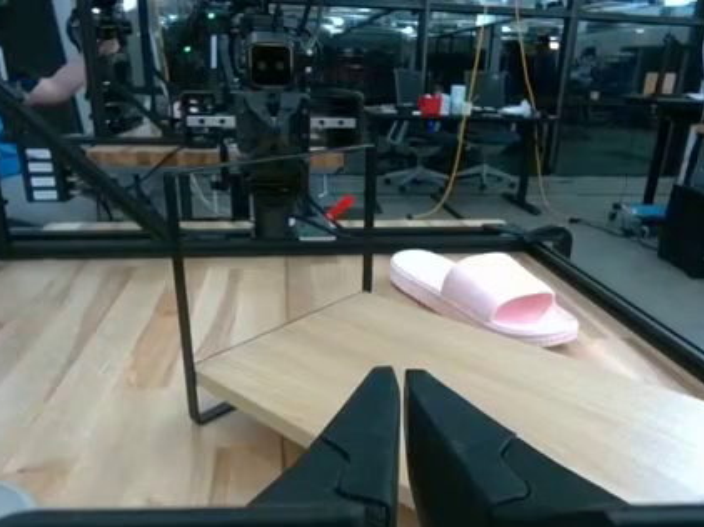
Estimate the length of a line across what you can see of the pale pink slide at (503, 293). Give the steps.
Physical size ≈ 22.3 cm
Endpoints: (392, 257), (574, 317)
Size in pixels = sqrt((574 - 392)^2 + (317 - 257)^2) = 192 px
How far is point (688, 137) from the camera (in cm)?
402.6
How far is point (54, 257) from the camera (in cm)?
72.3
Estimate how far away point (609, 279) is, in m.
3.25
